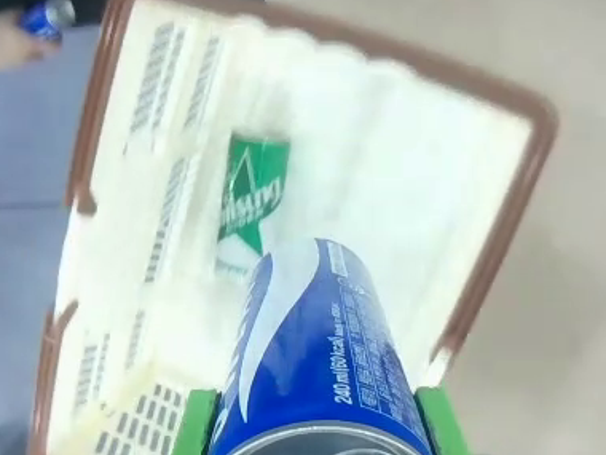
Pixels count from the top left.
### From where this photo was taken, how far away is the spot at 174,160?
roughly 45.7 cm

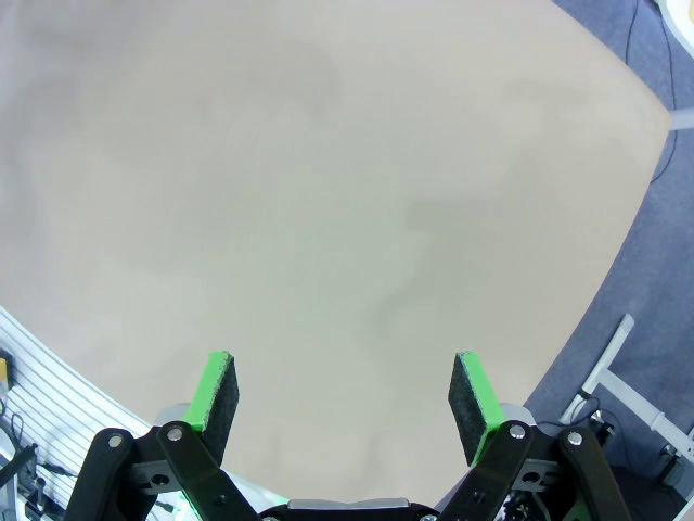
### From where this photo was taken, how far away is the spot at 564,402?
roughly 138.0 cm

